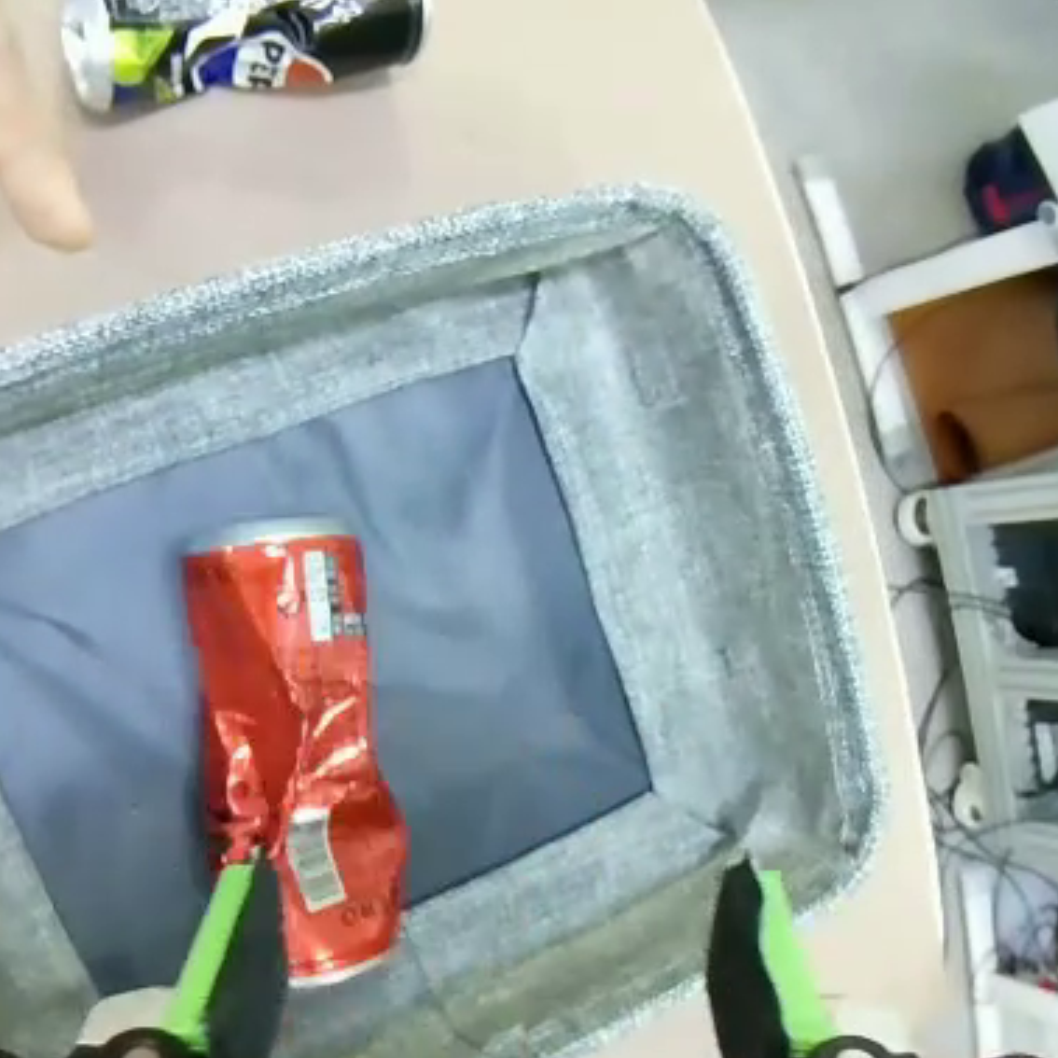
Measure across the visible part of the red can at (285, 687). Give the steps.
Real size ≈ 12.7 cm
Endpoints: (258, 525), (334, 981)
Apparent size = √((334 − 258)² + (981 − 525)²) = 462 px
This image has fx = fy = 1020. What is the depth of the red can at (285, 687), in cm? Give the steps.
Depth = focal length × real size ÷ apparent size = 1020 × 12.7 ÷ 462 = 28.0 cm
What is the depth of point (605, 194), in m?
0.251
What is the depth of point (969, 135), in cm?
157.9
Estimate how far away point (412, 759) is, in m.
0.327
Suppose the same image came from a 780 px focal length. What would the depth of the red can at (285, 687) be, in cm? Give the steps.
Depth = focal length × real size ÷ apparent size = 780 × 12.7 ÷ 462 = 21.4 cm
